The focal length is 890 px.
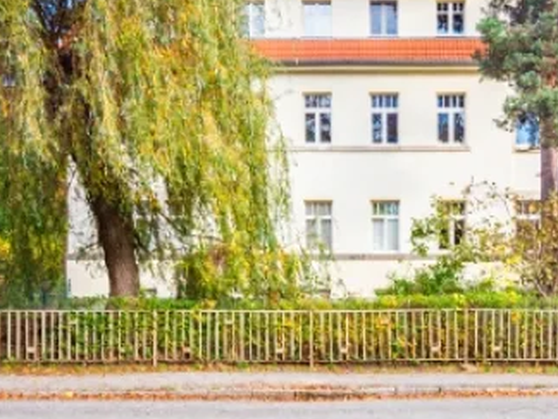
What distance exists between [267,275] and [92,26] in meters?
5.18

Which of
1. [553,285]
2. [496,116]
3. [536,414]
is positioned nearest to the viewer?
[536,414]

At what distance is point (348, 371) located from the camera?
15173 mm

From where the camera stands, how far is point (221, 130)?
15.4 m

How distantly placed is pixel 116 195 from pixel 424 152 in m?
14.0

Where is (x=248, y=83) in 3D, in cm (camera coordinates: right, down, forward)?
(-53, -226, 1584)

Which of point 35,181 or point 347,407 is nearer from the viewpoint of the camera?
point 347,407

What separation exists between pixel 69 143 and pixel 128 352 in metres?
3.65

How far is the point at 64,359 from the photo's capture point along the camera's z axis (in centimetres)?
1576

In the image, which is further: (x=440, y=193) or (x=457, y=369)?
(x=440, y=193)

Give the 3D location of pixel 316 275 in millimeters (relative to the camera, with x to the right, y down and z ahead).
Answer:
(709, 1179, 16759)

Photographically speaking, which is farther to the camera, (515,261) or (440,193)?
(440,193)

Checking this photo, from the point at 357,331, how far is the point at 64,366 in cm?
494

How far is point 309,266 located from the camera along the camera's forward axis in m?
16.4

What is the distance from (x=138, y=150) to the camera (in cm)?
1465

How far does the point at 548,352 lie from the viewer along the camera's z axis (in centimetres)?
1546

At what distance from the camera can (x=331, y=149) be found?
27.8 metres

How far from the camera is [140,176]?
15.0 m

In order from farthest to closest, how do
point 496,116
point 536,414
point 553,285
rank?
1. point 496,116
2. point 553,285
3. point 536,414

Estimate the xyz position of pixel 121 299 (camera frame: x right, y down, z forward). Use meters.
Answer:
(-2.67, 1.49, 15.80)

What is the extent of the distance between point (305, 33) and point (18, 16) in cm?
1545

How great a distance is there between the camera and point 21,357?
15723 millimetres

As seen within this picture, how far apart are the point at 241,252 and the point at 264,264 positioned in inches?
18.2
